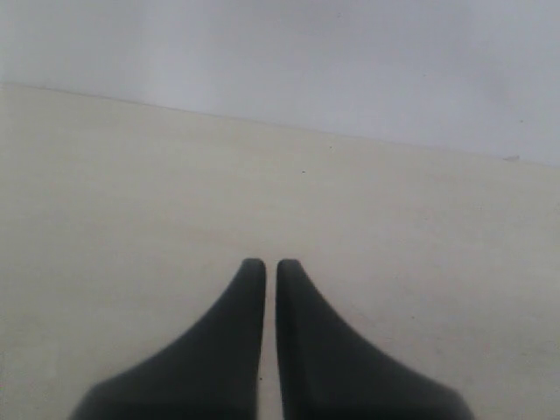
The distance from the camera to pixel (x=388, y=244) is 45.4 cm.
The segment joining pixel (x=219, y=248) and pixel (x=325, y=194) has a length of 16.7 cm.
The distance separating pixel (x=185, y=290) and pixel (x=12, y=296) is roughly 13.1 cm.
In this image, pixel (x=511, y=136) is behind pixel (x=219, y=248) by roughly 25.1 cm.
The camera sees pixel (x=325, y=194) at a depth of 52.4 cm.
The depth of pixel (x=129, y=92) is 66.2 cm.
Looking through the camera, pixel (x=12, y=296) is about 33.7 cm away.
